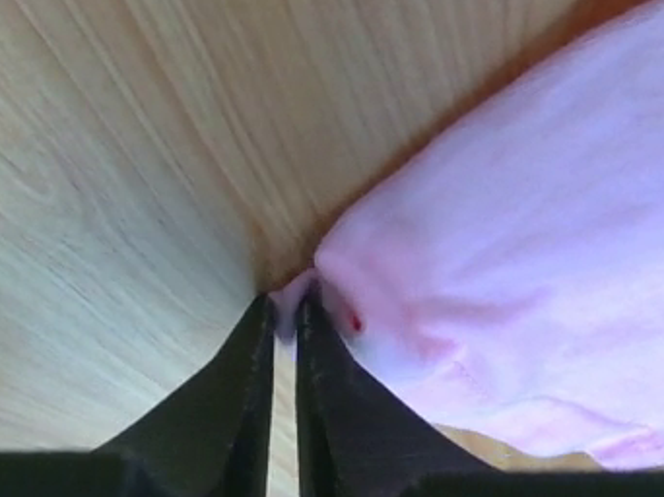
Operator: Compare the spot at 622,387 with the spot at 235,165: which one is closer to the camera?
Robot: spot at 235,165
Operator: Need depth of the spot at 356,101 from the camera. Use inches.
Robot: 4
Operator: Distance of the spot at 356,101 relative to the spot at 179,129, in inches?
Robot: 1
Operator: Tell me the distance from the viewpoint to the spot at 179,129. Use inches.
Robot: 4
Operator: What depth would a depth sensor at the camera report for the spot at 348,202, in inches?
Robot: 5
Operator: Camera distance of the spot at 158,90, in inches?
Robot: 4
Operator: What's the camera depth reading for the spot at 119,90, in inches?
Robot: 4
